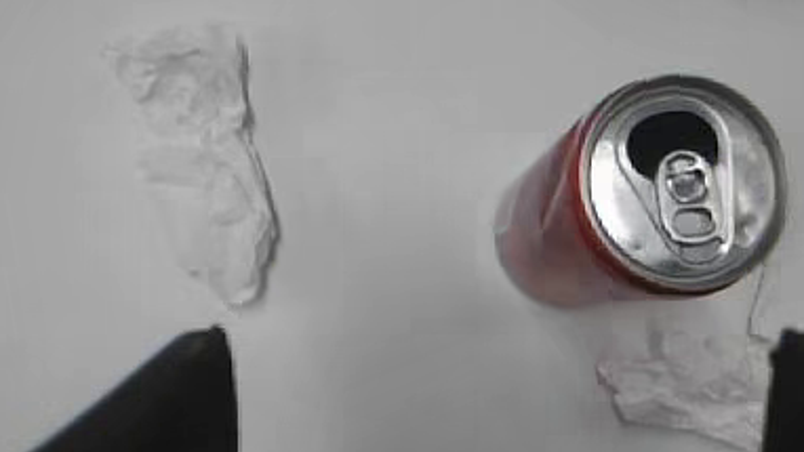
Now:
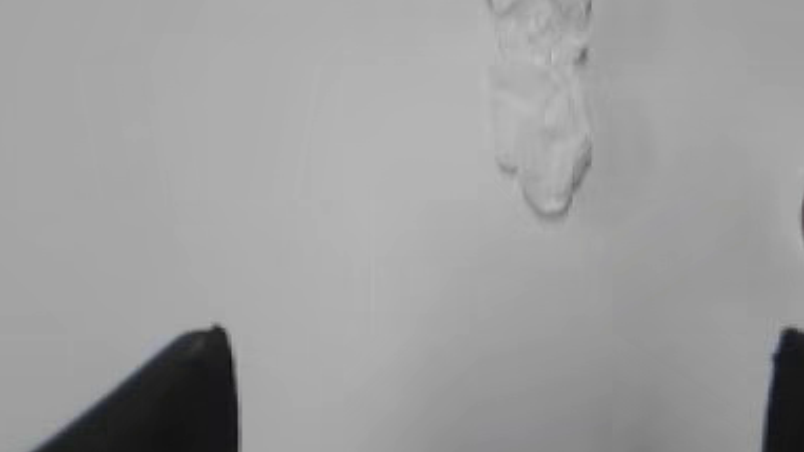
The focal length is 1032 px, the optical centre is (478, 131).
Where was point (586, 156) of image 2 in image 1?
[270, 232]
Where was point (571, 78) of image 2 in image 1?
[236, 151]
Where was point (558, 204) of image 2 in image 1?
[250, 293]
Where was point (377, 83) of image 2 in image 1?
[24, 205]
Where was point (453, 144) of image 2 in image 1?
[124, 252]
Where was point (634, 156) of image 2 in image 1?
[323, 218]
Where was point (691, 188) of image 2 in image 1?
[388, 237]
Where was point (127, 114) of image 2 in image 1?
out of view
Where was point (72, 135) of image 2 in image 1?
out of view
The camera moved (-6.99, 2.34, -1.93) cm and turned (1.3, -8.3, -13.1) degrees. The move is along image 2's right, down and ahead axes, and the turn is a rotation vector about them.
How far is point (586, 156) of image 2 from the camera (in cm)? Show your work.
Match in image 1: (270, 232)
Lens distortion: small
Without the rotation = (270, 232) rotated by (-1.3, 8.3, 13.1) degrees = (401, 221)
Parallax in x = 401 − 586 = -185 px
Pixels from centre = 401 − 478 = -77 px
Depth = (focal length × move right − pixels from centre × move ahead) / parallax = (1032 × (-6.99) − (-77) × (-1.93)) / (-185) = (-7213.68 − 148.61) / (-185) = -7362.29 / (-185) = 39.8 cm
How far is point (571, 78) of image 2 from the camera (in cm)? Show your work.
Match in image 1: (236, 151)
Lens distortion: small
Without the rotation = (236, 151) rotated by (-1.3, 8.3, 13.1) degrees = (387, 136)
Parallax in x = 387 − 571 = -184 px
Pixels from centre = 387 − 478 = -91 px
Depth = (focal length × move right − pixels from centre × move ahead) / parallax = (1032 × (-6.99) − (-91) × (-1.93)) / (-184) = (-7213.68 − 175.63) / (-184) = -7389.31 / (-184) = 40.2 cm
